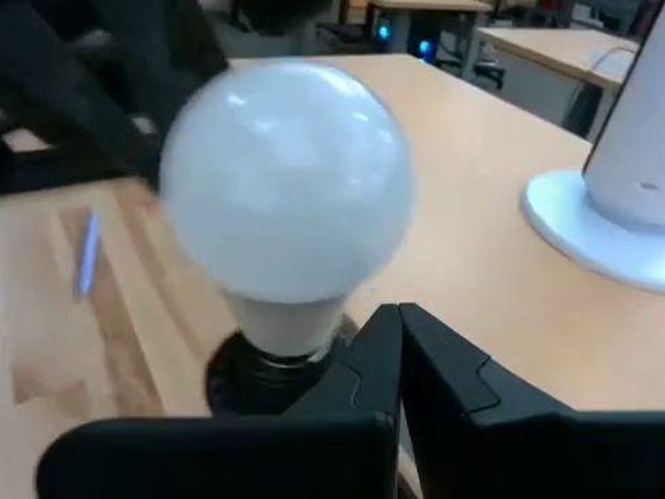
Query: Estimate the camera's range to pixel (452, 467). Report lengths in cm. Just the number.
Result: 6.8
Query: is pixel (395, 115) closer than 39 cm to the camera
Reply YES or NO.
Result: NO
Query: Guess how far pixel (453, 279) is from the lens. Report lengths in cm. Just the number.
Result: 51.7
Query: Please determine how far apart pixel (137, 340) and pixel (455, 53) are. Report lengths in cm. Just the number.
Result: 319.7
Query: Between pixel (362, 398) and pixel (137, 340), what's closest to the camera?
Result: pixel (362, 398)
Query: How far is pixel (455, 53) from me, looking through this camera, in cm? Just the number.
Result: 307.9
